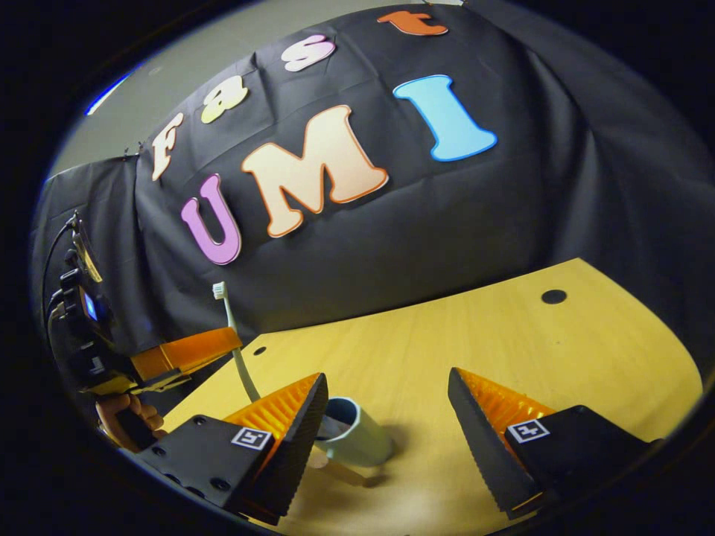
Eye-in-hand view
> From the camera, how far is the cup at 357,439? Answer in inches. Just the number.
6.7
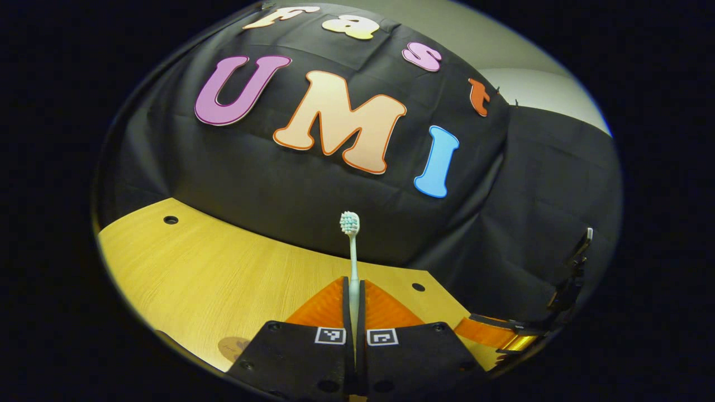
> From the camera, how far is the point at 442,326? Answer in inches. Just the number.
2.4
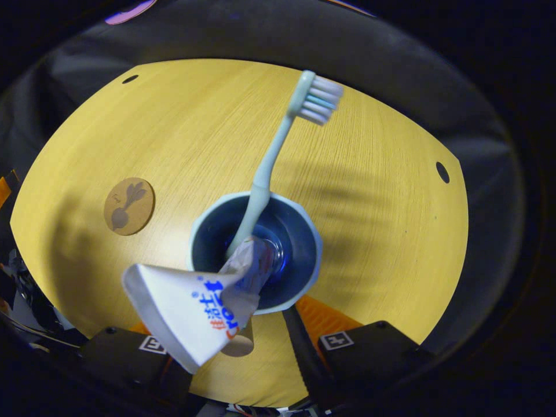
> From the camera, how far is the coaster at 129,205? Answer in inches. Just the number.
7.2
